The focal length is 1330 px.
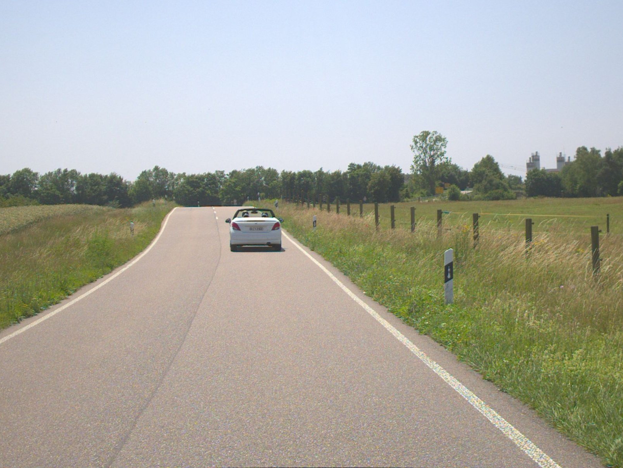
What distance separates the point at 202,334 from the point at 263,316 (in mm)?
2858

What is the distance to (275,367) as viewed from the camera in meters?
13.5

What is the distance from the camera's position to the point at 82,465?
828 centimetres

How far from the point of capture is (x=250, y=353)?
48.7ft

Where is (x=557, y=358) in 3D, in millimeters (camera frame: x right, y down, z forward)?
(2222, 1112, 12049)

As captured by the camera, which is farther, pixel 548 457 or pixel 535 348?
pixel 535 348

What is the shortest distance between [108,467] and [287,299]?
1520cm

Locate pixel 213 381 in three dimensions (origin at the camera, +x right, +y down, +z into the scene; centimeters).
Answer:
(-90, 135, 1229)

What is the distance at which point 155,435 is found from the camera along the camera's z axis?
9.33 m

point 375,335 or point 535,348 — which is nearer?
point 535,348

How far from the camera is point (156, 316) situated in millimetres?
20441

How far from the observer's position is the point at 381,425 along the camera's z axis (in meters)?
9.66

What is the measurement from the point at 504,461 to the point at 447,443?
2.06ft

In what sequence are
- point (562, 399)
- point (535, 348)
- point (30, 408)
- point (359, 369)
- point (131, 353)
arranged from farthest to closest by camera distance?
point (131, 353), point (359, 369), point (535, 348), point (30, 408), point (562, 399)

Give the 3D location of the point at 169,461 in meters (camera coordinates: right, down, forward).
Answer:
(-0.89, 1.41, 8.35)

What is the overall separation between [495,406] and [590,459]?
7.74 feet

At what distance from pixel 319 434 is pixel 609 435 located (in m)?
2.00

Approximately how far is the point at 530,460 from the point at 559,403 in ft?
5.69

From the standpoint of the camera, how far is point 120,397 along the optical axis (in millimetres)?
11490

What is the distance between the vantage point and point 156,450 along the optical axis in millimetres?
8774

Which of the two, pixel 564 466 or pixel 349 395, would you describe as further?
pixel 349 395

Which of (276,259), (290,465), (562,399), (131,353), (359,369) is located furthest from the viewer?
(276,259)

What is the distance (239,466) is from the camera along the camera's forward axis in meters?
8.09
